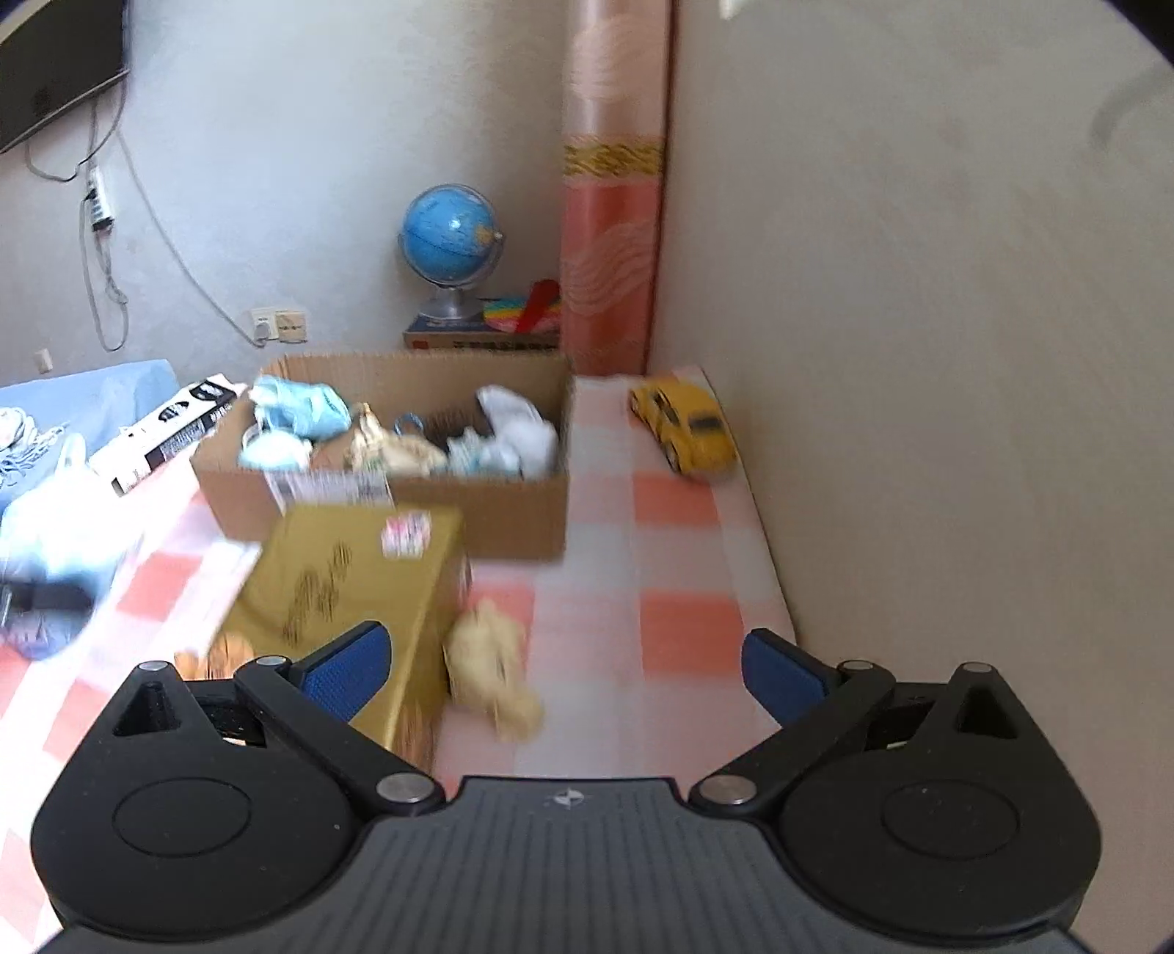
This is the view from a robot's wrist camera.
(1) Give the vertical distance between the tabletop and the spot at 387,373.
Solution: Around 6.0 cm.
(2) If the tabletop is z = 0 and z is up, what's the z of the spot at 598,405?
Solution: Around 0.0 cm.
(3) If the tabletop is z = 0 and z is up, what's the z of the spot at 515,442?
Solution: Around 4.8 cm.
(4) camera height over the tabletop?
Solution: Around 22.1 cm.
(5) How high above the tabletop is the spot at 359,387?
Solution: Around 5.0 cm.
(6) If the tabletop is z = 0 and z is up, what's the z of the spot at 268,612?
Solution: Around 6.0 cm.
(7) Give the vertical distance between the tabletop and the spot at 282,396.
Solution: Around 7.7 cm.
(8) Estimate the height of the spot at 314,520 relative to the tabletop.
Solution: Around 6.1 cm.
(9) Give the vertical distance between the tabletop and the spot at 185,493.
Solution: Around 0.0 cm.
